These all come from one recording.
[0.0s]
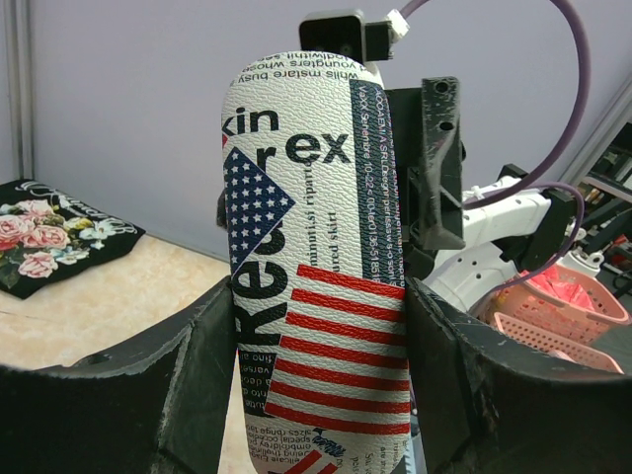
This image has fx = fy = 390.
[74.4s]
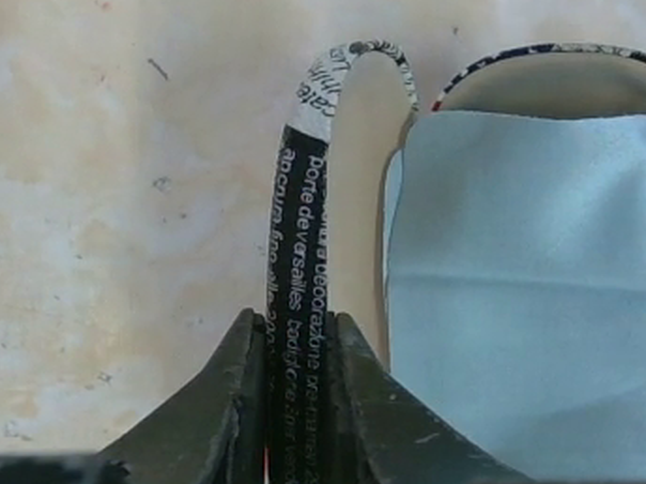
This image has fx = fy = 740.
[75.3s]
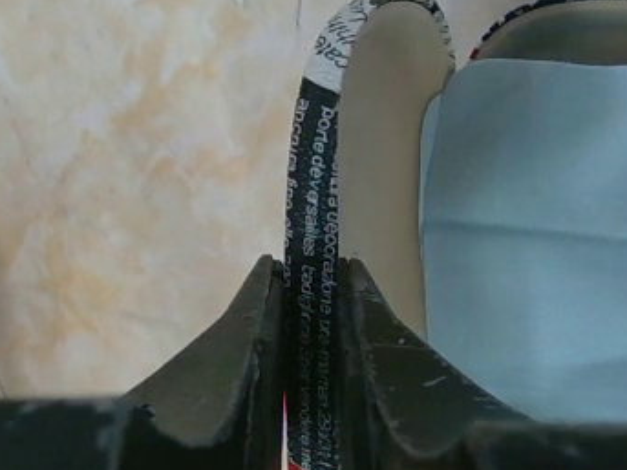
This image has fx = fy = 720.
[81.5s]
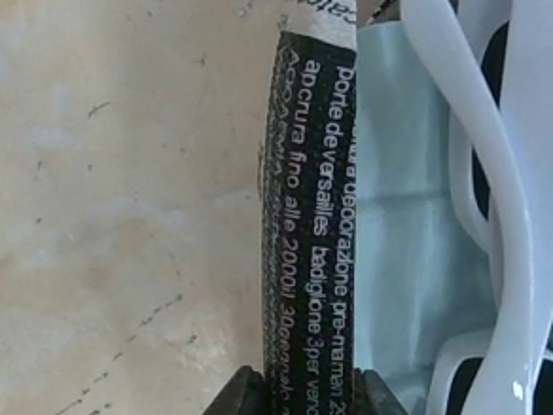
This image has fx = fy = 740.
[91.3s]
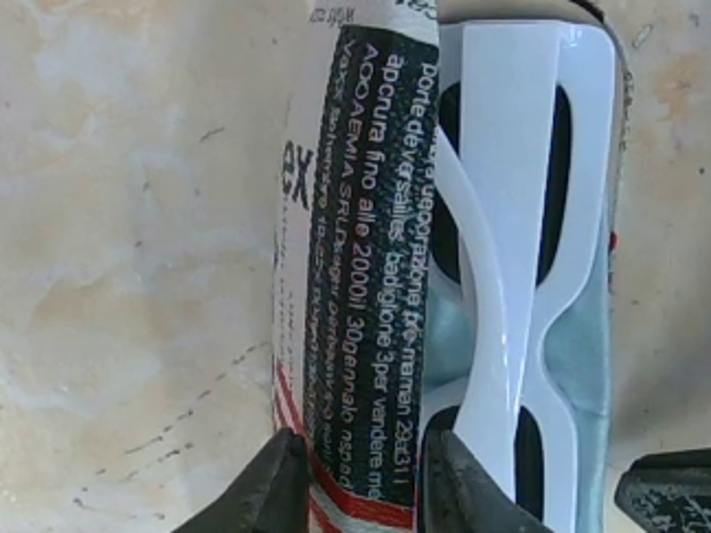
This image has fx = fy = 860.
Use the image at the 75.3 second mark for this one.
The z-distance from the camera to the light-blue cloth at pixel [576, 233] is 14.8 cm.
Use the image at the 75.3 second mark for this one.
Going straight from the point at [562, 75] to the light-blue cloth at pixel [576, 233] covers 3.3 cm.
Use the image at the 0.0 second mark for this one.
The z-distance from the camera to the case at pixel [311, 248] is 12.4 cm.
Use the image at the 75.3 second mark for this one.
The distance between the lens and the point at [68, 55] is 25.6 cm.
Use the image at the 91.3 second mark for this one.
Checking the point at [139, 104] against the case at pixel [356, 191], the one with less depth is the case at pixel [356, 191].
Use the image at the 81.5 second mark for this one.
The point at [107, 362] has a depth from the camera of 19.5 cm.
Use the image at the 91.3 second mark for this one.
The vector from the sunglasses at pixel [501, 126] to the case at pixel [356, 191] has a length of 5.5 cm.
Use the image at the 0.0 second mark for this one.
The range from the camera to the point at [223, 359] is 11.7 cm.
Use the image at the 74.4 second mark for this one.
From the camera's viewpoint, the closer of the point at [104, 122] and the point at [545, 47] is the point at [545, 47].
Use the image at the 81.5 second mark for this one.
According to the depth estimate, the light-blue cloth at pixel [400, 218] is 17.6 cm from the camera.
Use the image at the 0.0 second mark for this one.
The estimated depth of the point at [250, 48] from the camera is 66.4 cm.
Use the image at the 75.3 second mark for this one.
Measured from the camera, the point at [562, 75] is 14.2 cm away.
